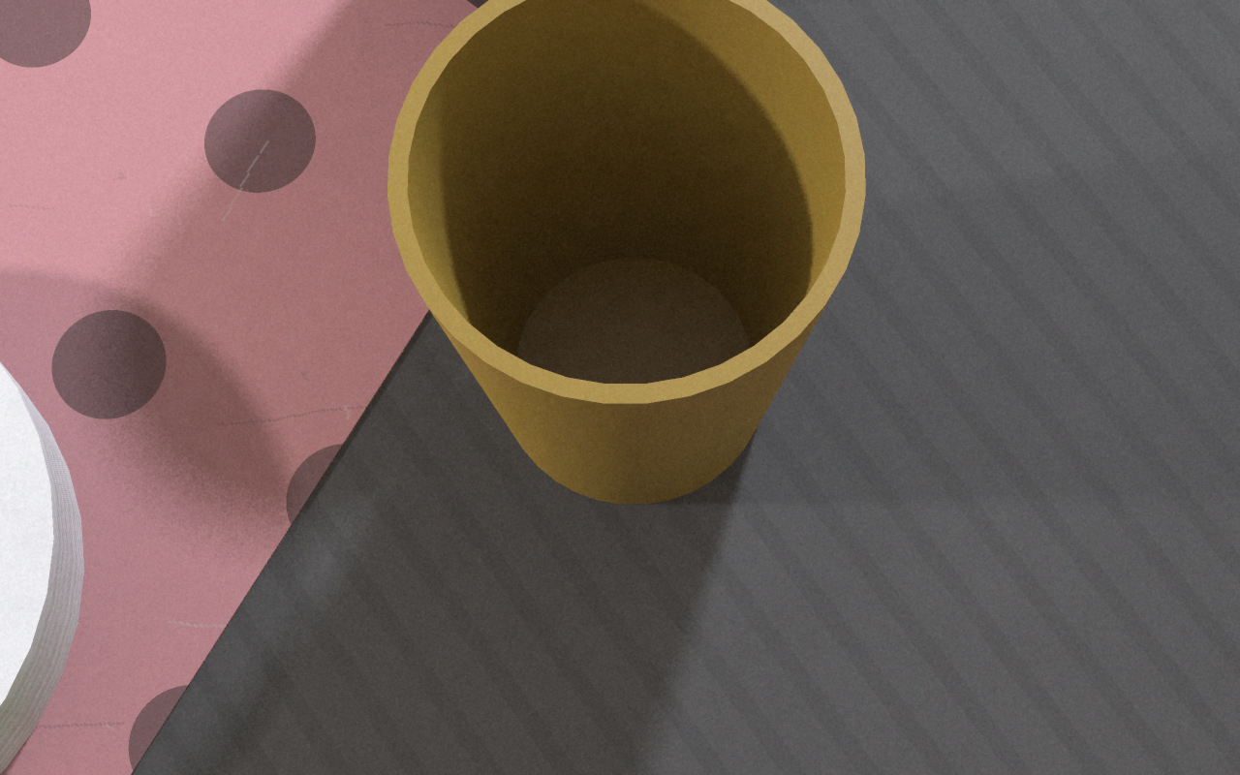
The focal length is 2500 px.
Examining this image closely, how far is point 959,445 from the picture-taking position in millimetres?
462

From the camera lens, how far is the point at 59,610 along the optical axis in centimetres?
44.1

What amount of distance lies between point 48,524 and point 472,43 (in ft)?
0.397

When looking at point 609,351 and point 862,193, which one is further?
point 609,351

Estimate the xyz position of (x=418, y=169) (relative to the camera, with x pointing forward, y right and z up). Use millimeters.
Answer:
(380, -31, 33)

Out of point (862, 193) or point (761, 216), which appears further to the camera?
point (761, 216)

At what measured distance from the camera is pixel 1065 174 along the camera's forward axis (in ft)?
1.566

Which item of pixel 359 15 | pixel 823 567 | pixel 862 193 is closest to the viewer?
pixel 862 193

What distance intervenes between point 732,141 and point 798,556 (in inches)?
3.27

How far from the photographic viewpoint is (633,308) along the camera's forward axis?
467 mm

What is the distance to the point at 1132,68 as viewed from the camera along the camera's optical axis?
48.4 centimetres

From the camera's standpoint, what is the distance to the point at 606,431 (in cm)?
38.5

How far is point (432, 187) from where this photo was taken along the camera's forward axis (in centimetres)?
39.0

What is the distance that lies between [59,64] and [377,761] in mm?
151

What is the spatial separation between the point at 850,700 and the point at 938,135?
0.365 ft

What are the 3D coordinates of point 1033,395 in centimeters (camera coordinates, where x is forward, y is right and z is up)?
(46.4, 7.7, -0.2)

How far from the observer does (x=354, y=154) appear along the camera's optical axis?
48.0 cm
